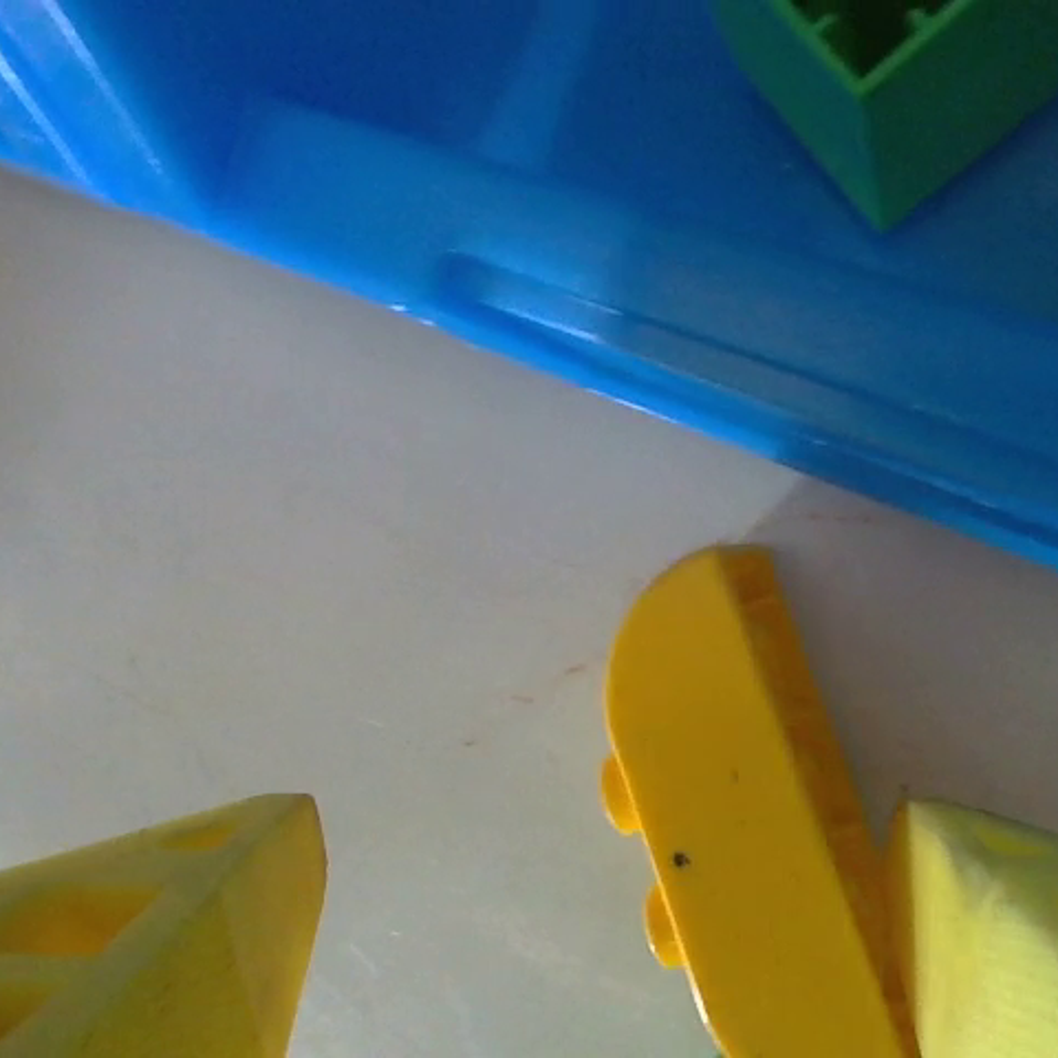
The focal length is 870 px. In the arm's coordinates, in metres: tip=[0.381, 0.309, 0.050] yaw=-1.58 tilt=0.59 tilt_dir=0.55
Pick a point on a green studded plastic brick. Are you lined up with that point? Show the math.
Green studded plastic brick: pixel (898, 89)
Spot straight below the gripper: (655, 791)
Gap right in the image ≈ 0.030 m
Gap up in the image ≈ 0.075 m
Image right, in the arm's axes = (cos(yaw), sin(yaw)) = (cos(-1.58), sin(-1.58)) = (-0.009, -1.000)
Image up, in the arm's axes = (-sin(yaw), cos(yaw)) = (1.000, -0.009)
Move = gap right * image right + gap up * image up = 0.030 * (-0.009, -1.000) + 0.075 * (1.000, -0.009) = (0.075, -0.031) m
New position = tip + move = (0.381, 0.309) + (0.075, -0.031) = (0.456, 0.278) m
Length of the move = sqrt(0.075^2 + (-0.031)^2) = 0.081 m
Lined up (within 0.02 m)? 0.081 >= 0.02, so no
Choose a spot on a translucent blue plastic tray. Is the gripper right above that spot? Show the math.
Translucent blue plastic tray: pixel (713, 241)
Spot straight below the gripper: (655, 791)
Gap right in the image ≈ 0.016 m
Gap up in the image ≈ 0.056 m
Image right, in the arm's axes = (cos(yaw), sin(yaw)) = (cos(-1.58), sin(-1.58)) = (-0.009, -1.000)
Image up, in the arm's axes = (-sin(yaw), cos(yaw)) = (1.000, -0.009)
Move = gap right * image right + gap up * image up = 0.016 * (-0.009, -1.000) + 0.056 * (1.000, -0.009) = (0.056, -0.017) m
New position = tip + move = (0.381, 0.309) + (0.056, -0.017) = (0.437, 0.292) m
Length of the move = sqrt(0.056^2 + (-0.017)^2) = 0.059 m
Lined up (within 0.02 m)? 0.059 >= 0.02, so no
